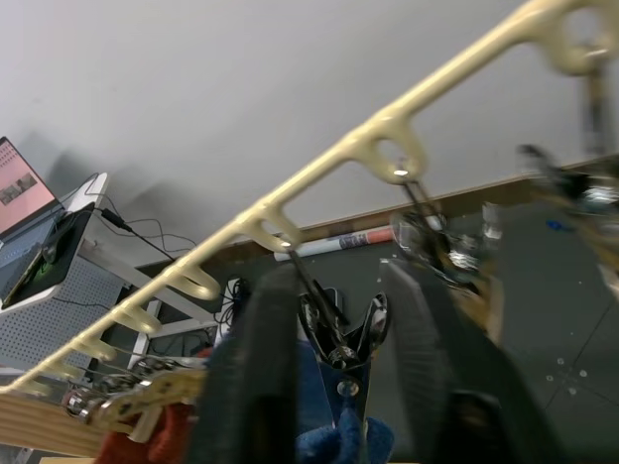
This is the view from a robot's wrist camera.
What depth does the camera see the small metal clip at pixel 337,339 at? Around 107 millimetres.
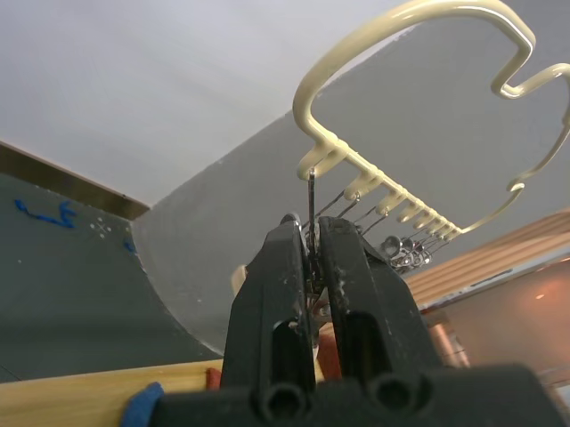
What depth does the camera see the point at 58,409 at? Around 231 millimetres.
